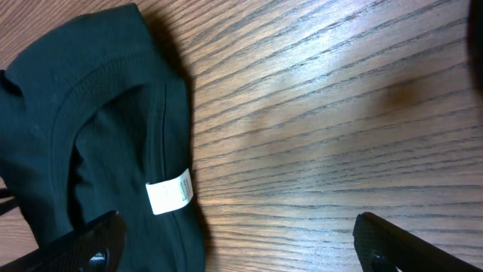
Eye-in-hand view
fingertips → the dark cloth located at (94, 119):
5.4 in
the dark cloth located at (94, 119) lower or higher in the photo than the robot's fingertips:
higher
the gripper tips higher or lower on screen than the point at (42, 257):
higher
